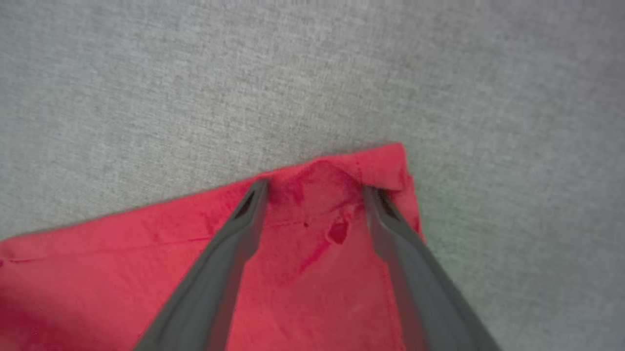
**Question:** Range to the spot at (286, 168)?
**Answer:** In this image, the depth of the spot at (286, 168) is roughly 9.5 cm.

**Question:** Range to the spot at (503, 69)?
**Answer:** In this image, the depth of the spot at (503, 69) is roughly 8.4 cm.

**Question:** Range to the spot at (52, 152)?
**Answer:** In this image, the depth of the spot at (52, 152) is roughly 10.4 cm.

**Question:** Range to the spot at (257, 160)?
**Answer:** In this image, the depth of the spot at (257, 160) is roughly 9.6 cm.

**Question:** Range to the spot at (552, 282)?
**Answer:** In this image, the depth of the spot at (552, 282) is roughly 9.5 cm.

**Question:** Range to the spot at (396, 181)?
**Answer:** In this image, the depth of the spot at (396, 181) is roughly 8.9 cm.

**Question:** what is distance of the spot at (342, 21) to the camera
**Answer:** Looking through the camera, the spot at (342, 21) is about 8.6 cm away.

